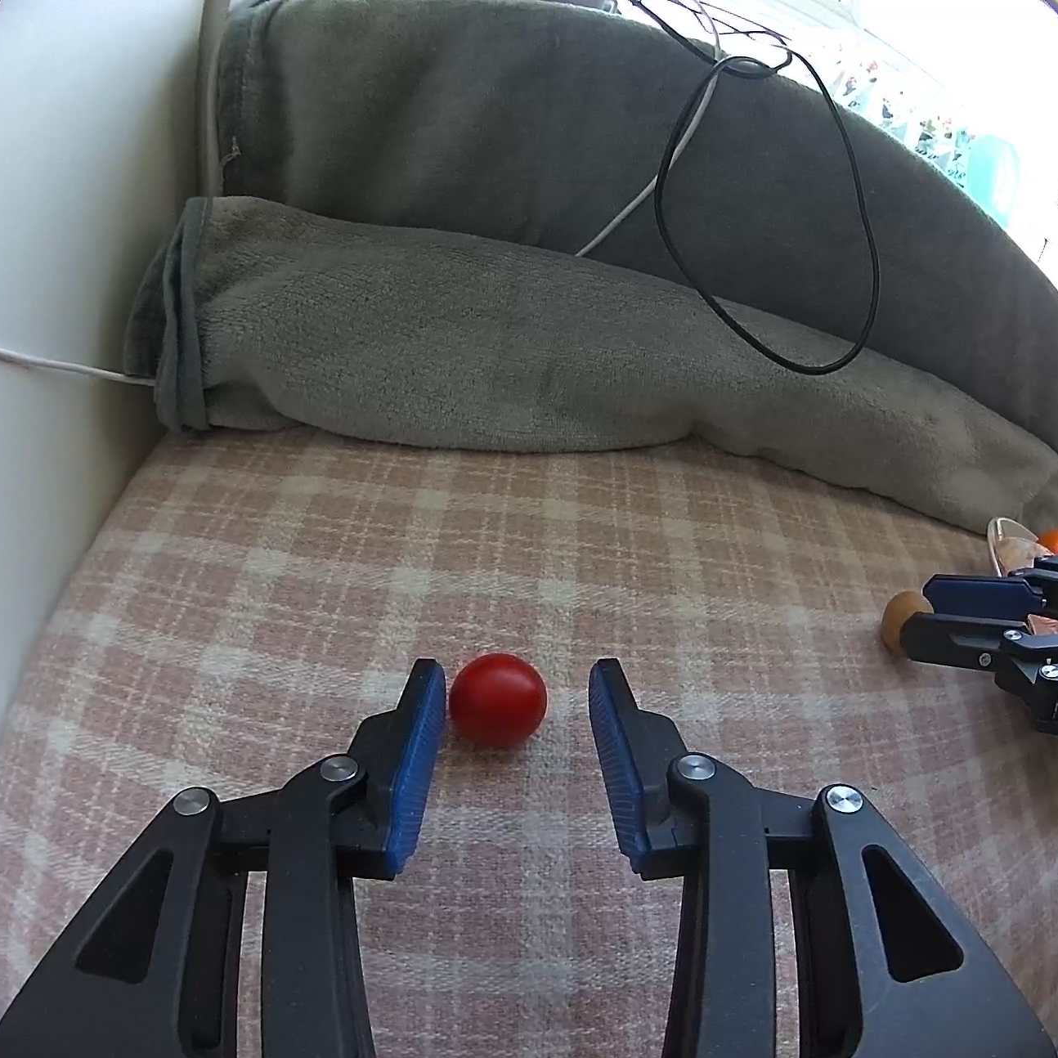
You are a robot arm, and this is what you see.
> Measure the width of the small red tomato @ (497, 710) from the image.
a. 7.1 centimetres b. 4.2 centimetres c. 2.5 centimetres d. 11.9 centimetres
c
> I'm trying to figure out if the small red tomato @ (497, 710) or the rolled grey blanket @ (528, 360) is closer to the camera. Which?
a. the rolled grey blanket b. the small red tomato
b
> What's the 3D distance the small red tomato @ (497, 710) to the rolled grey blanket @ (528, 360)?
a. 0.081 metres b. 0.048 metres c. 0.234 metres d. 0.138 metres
d
